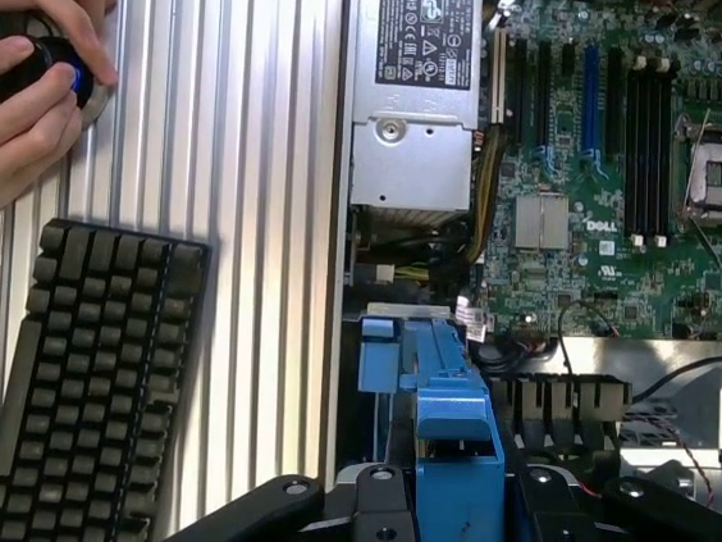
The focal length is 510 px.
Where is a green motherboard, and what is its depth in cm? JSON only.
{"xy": [700, 279], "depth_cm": 42.1}
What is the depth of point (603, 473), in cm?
32.5
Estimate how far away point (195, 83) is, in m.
0.415
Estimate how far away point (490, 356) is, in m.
0.398
